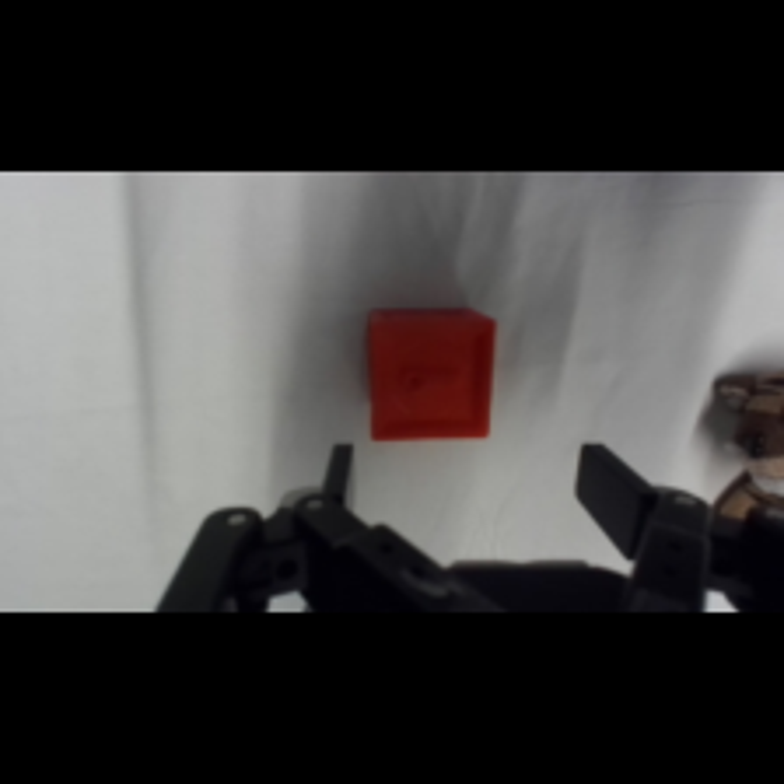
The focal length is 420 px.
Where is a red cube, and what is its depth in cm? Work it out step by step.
Pixel: (432, 372)
Edge pixels: (369, 374), (491, 374)
Size in pixels = 491 - 369 = 122 px
Actual size ~ 5.3 cm
Depth = focal length * actual size / size in pixels = 420 * 5.3 / 122 = 18.2 cm
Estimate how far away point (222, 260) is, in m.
0.218
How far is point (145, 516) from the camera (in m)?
0.259
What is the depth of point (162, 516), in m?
0.260
